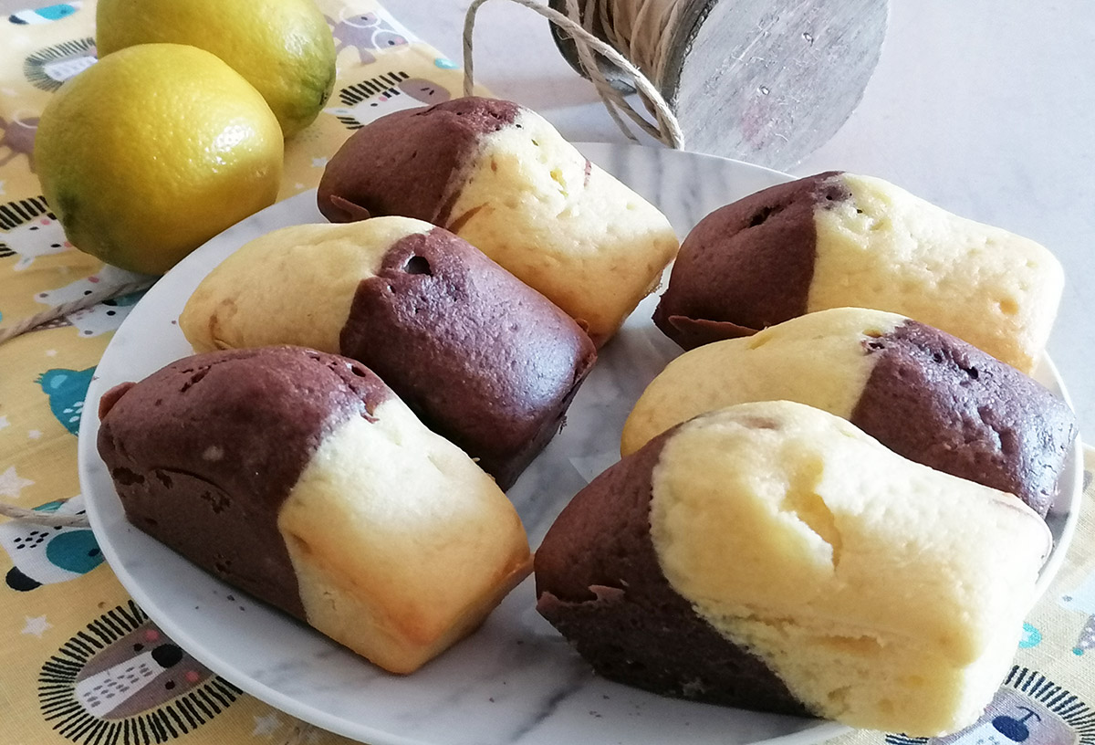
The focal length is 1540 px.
Of the bicolor mini loaf cake at (794, 571) and the yellow lemon at (157, 153), the shallower in depth is the bicolor mini loaf cake.
From one end to the other, the bicolor mini loaf cake at (794, 571) is roughly 91 millimeters.
A grasp on the yellow lemon at (157, 153) requires a jaw opening of about 63 millimeters.
The real-world width of the bicolor mini loaf cake at (794, 571) is close to 56 millimeters.
